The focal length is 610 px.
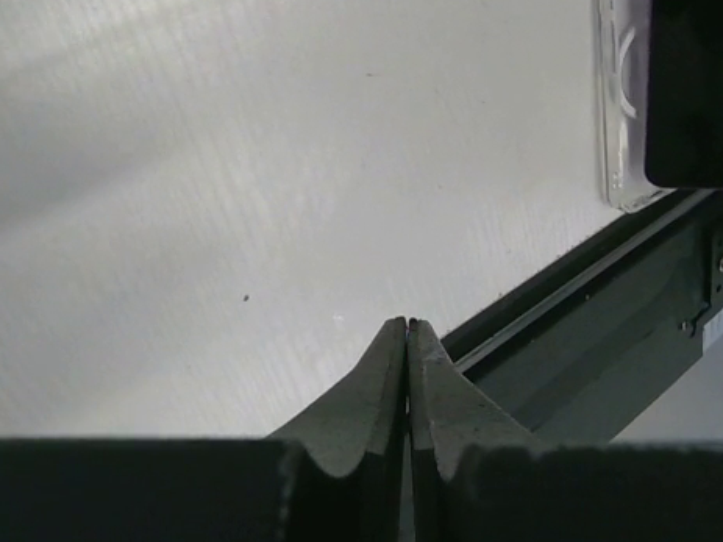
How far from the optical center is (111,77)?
0.189 m

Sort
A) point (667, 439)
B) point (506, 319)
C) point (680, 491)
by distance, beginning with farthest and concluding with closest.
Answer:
point (667, 439)
point (506, 319)
point (680, 491)

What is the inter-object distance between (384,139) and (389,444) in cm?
18.5

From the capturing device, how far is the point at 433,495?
0.043 metres

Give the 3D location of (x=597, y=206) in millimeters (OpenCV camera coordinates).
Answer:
(134, -36, 338)

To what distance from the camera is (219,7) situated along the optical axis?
19.8 cm

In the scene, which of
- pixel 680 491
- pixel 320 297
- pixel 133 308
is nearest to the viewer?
pixel 680 491

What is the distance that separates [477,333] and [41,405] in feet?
0.650

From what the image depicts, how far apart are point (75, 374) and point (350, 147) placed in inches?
4.97

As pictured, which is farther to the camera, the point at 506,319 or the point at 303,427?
the point at 506,319

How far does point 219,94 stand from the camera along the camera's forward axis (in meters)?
0.208

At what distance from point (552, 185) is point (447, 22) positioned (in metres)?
0.108

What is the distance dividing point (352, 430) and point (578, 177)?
0.901 ft

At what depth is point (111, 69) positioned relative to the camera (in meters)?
0.188

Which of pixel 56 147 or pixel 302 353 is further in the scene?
pixel 302 353

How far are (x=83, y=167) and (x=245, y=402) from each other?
11.1 cm

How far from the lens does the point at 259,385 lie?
0.255 metres

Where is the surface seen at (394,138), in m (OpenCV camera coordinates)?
(0.014, -0.054, 0.250)

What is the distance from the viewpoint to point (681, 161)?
0.318 meters

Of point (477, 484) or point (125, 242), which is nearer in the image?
point (477, 484)

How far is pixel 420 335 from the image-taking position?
0.129 meters

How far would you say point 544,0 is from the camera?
0.879 ft

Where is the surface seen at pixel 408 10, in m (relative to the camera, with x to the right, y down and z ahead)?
(0.018, -0.101, 0.234)
